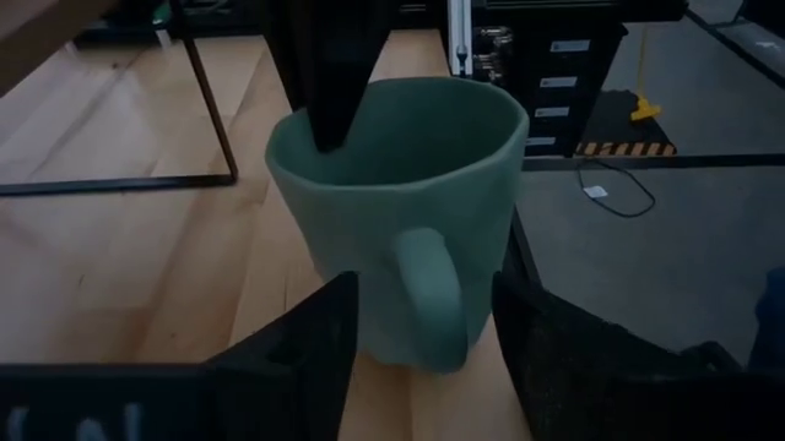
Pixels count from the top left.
to point at the green mug how must the gripper move in left right and up down
[A] left 0.008 m and up 0.027 m [B] left 0.008 m and down 0.027 m
A
Camera distance of the green mug?
[A] 0.099 m [B] 0.054 m
A
